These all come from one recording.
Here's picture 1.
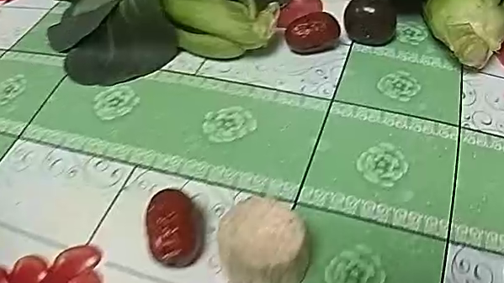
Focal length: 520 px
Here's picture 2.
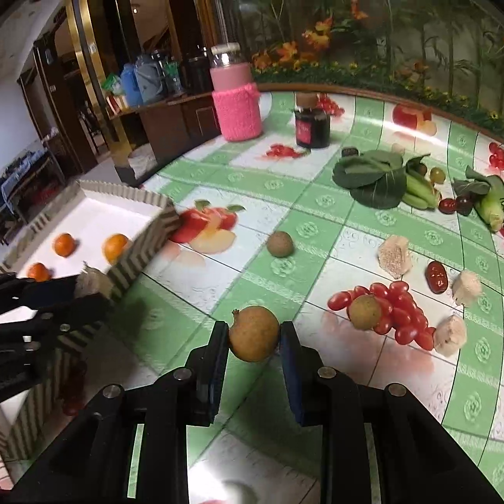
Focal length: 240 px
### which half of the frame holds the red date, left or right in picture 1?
Left.

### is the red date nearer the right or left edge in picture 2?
Right.

